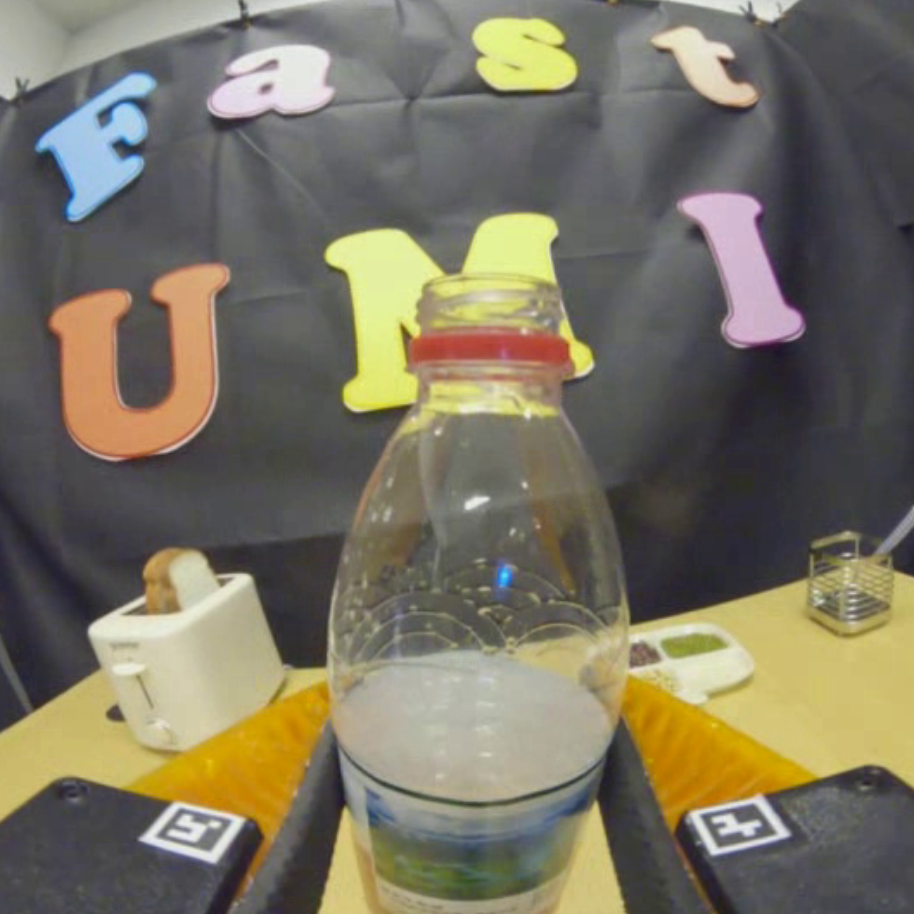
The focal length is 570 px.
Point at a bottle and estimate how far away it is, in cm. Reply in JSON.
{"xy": [476, 619], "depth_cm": 8.8}
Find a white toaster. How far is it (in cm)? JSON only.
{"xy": [192, 662], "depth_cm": 43.2}
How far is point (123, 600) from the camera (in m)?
0.697
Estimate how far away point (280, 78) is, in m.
0.750
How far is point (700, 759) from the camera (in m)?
0.090
